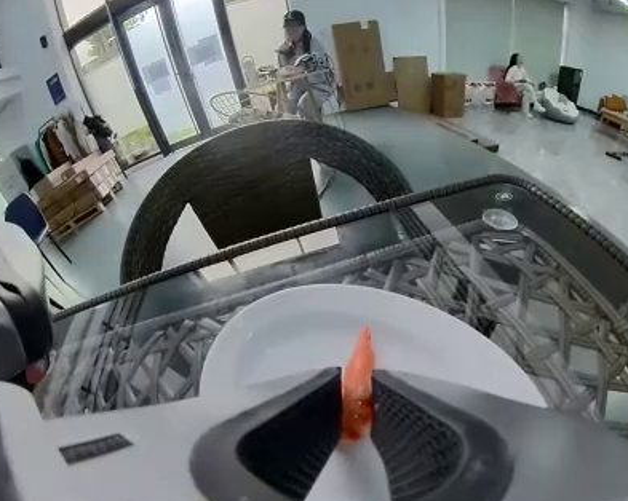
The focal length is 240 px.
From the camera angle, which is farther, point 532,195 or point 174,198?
point 174,198

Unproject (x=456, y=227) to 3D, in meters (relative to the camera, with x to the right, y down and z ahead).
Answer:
(0.109, -0.018, 0.165)

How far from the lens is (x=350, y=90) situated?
2925mm

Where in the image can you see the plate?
[264, 335]

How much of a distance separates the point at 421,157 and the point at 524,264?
192.2 cm

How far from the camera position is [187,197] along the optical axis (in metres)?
0.507

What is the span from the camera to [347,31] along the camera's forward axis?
240.0 centimetres

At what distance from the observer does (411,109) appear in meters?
3.189

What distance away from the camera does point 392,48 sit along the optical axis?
8.801 ft

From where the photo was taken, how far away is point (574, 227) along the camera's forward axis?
12.5 centimetres

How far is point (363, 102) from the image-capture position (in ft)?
10.079

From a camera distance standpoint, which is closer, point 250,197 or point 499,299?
point 499,299

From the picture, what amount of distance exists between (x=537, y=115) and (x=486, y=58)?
1396mm

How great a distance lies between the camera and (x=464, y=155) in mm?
1631

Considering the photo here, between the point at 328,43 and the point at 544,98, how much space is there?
383.5 centimetres

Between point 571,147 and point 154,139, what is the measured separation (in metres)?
5.899

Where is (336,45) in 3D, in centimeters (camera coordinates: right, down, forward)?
(18.1, -259.9, 251.3)

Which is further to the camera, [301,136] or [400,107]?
[400,107]
